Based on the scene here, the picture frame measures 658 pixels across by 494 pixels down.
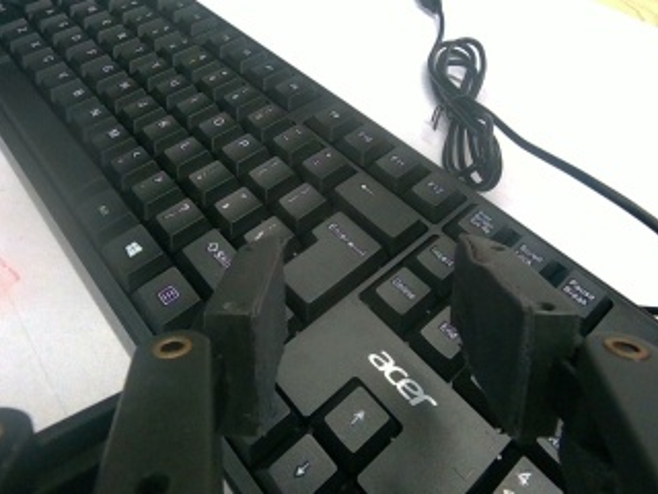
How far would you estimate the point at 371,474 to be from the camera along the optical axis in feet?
0.379

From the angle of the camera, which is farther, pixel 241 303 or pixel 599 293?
pixel 599 293

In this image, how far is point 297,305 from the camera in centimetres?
14.4

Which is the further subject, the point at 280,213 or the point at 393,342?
the point at 280,213

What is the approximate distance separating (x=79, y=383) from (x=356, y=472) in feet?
0.308

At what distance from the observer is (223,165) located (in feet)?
0.577

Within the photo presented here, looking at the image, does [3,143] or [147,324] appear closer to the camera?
[147,324]

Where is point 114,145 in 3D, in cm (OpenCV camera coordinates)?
(-8.9, -4.2, 18.4)

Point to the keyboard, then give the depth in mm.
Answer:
[204,132], 188 mm

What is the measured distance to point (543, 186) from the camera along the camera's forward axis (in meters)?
0.202

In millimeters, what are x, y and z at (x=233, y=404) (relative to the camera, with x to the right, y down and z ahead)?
(-17, 27, 77)

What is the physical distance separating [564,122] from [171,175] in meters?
0.197

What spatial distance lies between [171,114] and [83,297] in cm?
8.9

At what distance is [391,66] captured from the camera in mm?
258

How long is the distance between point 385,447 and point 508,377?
5.6 centimetres

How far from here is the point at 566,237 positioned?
0.185 meters

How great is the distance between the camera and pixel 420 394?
0.418 feet

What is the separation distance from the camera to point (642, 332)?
0.450 ft
